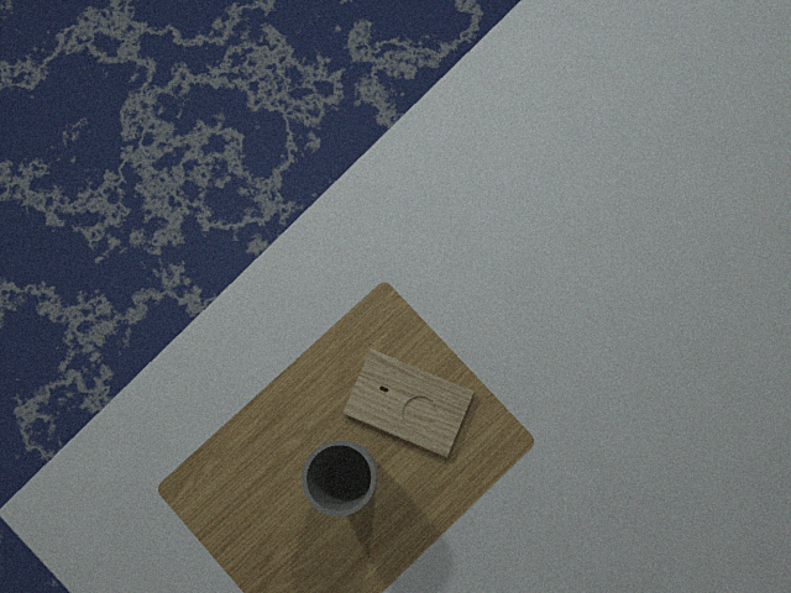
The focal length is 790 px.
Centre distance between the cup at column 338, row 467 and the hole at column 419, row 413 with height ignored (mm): 98 millimeters
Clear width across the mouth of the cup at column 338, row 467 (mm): 63 millimeters
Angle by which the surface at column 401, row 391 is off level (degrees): 0°
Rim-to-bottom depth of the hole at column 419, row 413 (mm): 3 millimeters
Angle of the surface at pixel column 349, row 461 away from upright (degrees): 90°
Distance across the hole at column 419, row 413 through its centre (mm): 39 millimeters
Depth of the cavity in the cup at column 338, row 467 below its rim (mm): 110 millimeters
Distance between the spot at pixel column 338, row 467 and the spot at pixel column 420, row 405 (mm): 114 millimeters
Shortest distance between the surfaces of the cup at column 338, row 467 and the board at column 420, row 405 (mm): 26 millimeters
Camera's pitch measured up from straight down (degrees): 10°
